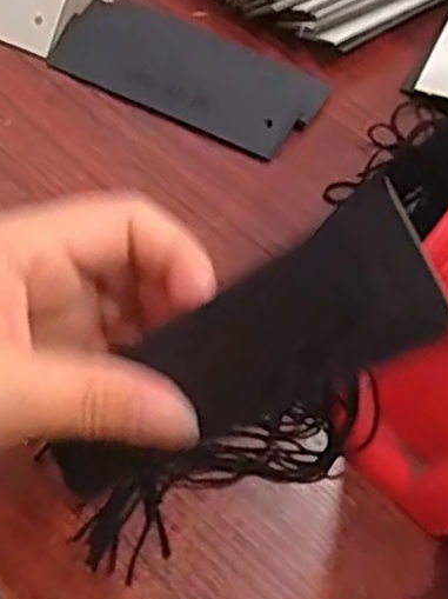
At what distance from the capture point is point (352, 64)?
1.413ft

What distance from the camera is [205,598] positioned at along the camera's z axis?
0.29 meters

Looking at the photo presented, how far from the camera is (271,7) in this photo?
422 millimetres

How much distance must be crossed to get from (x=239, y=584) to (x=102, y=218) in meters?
0.14

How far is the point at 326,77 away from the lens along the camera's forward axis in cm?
42.7

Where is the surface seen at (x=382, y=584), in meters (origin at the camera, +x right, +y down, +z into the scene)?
(0.052, 0.095, 0.292)

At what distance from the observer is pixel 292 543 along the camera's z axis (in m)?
0.30

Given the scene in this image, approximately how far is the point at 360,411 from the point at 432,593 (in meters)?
0.06

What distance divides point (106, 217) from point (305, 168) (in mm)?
188

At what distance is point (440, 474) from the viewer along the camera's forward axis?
0.958ft

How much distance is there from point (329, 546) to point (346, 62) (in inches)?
9.72

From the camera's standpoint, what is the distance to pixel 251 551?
0.30 meters

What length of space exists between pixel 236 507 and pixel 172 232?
0.12 m

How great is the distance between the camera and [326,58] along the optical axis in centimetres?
43.3

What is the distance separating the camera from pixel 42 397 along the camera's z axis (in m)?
0.20

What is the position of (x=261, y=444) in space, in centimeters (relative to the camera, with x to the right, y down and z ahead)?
(1.3, 5.2, 31.3)

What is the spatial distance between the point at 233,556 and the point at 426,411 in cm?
8.2

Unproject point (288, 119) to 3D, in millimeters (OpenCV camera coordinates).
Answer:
(30, -86, 396)
